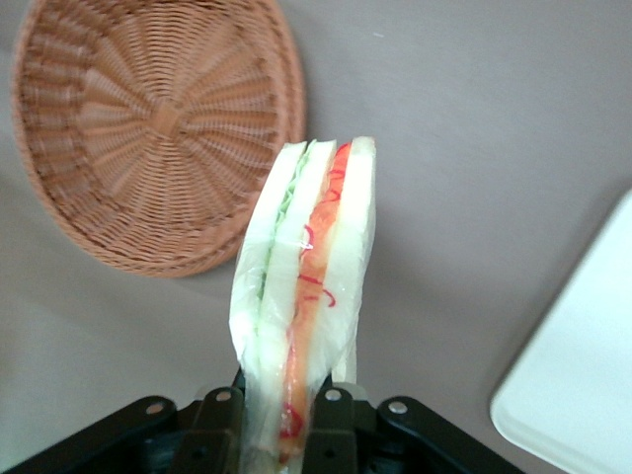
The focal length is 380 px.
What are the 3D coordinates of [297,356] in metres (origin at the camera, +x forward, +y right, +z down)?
(0.128, -0.007, 0.038)

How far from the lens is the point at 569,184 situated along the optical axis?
1.053 ft

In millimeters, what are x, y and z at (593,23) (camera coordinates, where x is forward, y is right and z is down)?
(299, 216, -171)

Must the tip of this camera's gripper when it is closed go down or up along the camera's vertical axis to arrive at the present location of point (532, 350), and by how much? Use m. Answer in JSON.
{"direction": "down", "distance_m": 0.046}

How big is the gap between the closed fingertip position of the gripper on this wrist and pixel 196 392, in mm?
323

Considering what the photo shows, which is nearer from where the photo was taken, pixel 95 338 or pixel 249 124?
pixel 249 124

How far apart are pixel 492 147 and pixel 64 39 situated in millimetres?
411

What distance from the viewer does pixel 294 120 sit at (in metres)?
0.306

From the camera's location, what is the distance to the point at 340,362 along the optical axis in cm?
13.1

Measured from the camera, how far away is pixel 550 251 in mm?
332

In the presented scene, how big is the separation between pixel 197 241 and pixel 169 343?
0.142 m

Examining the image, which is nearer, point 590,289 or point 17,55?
point 590,289

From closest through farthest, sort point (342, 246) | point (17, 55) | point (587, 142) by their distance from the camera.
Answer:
1. point (342, 246)
2. point (587, 142)
3. point (17, 55)

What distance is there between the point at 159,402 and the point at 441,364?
315 mm

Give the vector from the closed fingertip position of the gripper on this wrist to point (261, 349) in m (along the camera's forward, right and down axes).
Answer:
(-0.032, -0.008, -0.016)

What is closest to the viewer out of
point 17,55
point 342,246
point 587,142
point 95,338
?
point 342,246

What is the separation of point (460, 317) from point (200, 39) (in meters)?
0.356

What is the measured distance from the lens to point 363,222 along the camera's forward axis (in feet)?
0.522

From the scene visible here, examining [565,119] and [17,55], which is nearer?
[565,119]

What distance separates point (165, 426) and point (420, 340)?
11.92 inches

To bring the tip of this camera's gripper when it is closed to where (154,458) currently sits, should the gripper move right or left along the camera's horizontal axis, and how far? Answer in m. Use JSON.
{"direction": "left", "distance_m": 0.033}

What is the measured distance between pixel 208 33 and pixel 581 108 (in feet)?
1.080

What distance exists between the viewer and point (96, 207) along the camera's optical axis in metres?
0.396

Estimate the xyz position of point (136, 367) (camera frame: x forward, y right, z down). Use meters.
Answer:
(0.450, -0.215, 0.149)

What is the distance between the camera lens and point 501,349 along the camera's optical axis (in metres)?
0.355

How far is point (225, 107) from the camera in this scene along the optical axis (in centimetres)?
35.9

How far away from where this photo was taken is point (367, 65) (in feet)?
1.115
